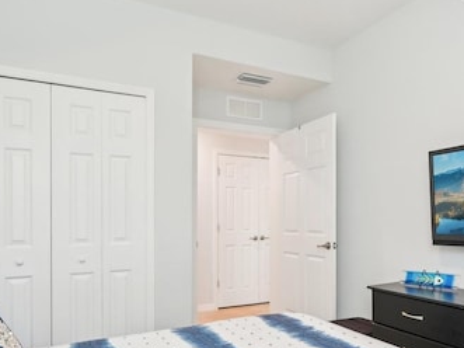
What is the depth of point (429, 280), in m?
2.76
